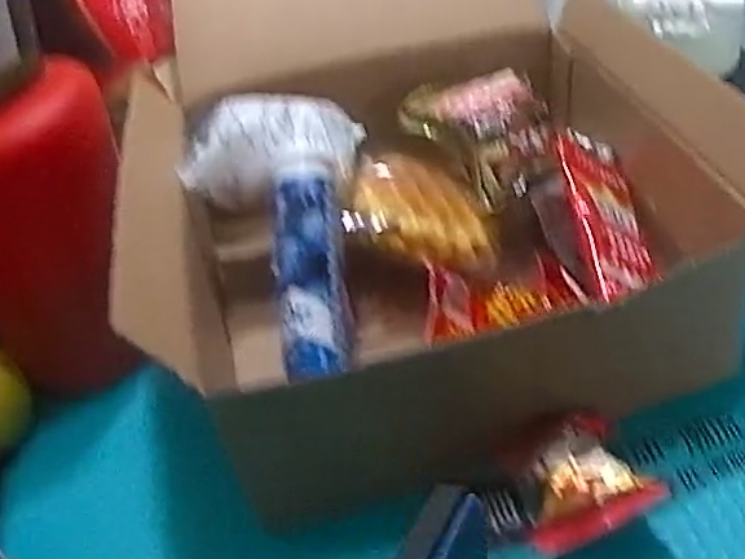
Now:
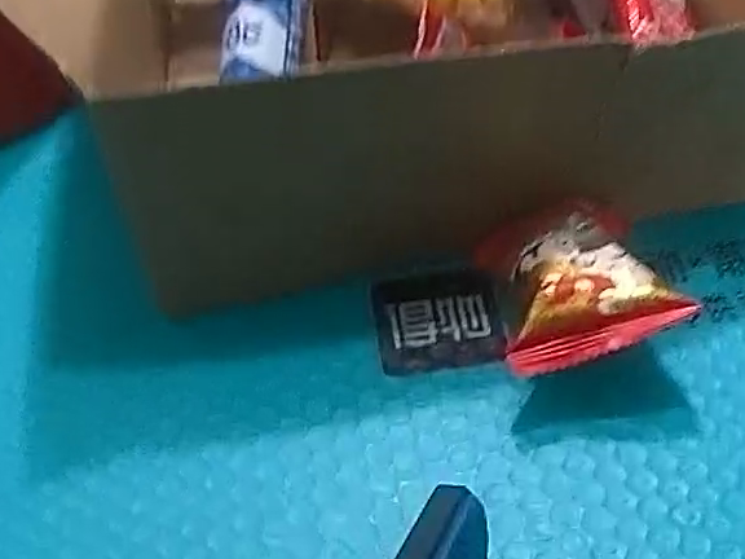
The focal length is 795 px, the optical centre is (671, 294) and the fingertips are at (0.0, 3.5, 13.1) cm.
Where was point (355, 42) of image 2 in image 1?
[377, 291]
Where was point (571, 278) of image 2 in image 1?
[572, 478]
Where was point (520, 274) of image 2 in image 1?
[534, 478]
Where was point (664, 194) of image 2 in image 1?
[638, 396]
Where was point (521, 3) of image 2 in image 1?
[506, 240]
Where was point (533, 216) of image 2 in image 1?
[539, 430]
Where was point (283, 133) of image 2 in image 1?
[348, 405]
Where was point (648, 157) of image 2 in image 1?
[621, 372]
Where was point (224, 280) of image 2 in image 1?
[312, 503]
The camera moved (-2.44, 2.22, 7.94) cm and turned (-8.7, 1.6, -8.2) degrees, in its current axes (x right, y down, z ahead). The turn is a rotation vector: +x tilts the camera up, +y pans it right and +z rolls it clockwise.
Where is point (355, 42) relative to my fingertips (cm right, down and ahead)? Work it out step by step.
Match in image 1: (377, 291)
Lens distortion: too large to triangulate
Estimated depth ≈ 29.3 cm
Right of the camera ≈ -12.9 cm
Down from the camera ≈ -10.3 cm
From the fingertips = (right, down, depth) - fingertips = (-12.9, -10.3, 29.3) - (0.0, 3.5, 13.1) = (-12.9, -13.8, 16.2) cm
Between the fingers? no
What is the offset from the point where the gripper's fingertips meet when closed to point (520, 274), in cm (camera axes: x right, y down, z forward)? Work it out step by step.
Match in image 1: (534, 478)
Lens distortion: too large to triangulate
Estimated depth ≈ 22.0 cm
Right of the camera = (x - centre x) · depth / focal length = (520 - 671) · 22.0 / 795 = -4.2 cm
Down from the camera = (y - centre y) · depth / focal length = (274 - 294) · 22.0 / 795 = -0.6 cm
From the fingertips = (right, down, depth) - fingertips = (-4.2, -0.6, 22.0) - (0.0, 3.5, 13.1) = (-4.2, -4.1, 8.9) cm
Between the fingers? no
